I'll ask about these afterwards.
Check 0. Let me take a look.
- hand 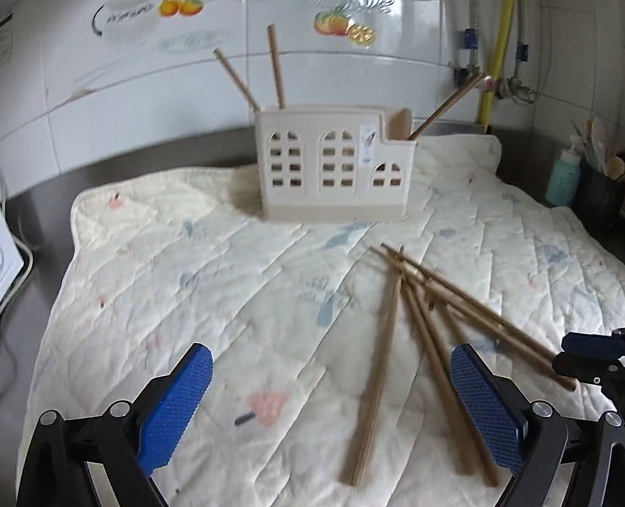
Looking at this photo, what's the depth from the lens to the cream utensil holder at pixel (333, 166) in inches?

about 13.3 inches

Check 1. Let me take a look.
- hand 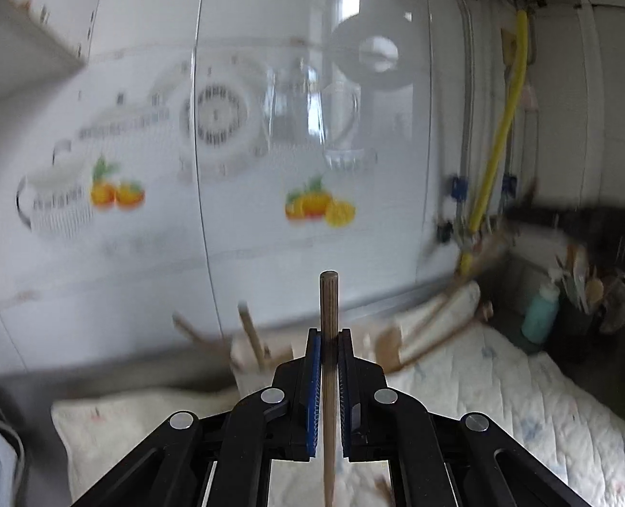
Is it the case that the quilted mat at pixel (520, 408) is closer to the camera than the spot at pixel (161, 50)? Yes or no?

no

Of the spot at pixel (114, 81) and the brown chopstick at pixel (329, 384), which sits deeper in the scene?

the spot at pixel (114, 81)

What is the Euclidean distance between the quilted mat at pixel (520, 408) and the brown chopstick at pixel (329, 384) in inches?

about 16.6 inches

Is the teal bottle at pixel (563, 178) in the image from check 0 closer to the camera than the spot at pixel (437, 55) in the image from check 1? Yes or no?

no

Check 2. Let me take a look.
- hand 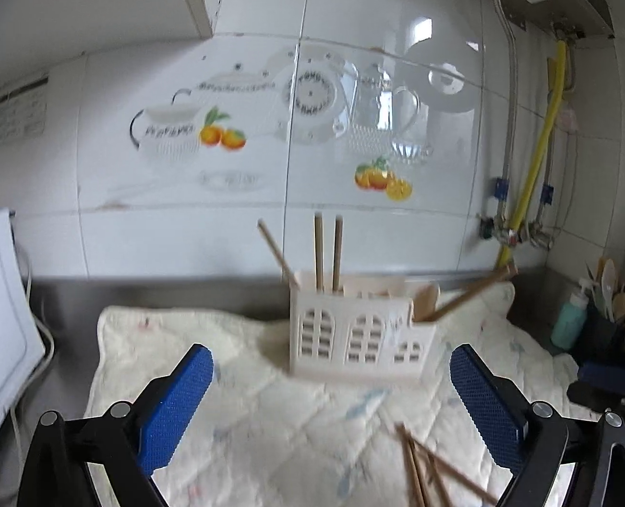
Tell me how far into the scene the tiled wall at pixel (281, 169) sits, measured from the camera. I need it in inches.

about 15.8 inches

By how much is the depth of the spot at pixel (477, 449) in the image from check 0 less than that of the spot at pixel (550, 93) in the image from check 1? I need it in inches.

10.9 inches

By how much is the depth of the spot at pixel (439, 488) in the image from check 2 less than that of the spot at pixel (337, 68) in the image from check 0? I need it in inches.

7.0 inches

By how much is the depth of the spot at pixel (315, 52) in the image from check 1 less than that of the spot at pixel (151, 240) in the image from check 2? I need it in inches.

3.8 inches

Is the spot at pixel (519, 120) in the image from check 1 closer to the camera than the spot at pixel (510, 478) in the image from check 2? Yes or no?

no

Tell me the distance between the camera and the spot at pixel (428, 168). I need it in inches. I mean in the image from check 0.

about 19.1 inches

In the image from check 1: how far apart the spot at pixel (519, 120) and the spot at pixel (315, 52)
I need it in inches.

about 19.4 inches

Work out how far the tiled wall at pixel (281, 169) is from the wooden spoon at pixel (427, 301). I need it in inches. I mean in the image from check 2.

about 10.8 inches

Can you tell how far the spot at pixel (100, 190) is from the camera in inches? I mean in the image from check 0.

about 13.6 inches

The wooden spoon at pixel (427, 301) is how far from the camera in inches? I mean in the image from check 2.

about 15.2 inches

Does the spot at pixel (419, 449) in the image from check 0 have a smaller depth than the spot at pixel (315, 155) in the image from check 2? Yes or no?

yes

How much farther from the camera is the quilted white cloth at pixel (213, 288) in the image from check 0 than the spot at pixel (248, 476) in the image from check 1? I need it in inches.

8.8 inches

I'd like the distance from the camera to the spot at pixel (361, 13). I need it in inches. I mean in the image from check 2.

about 13.3 inches

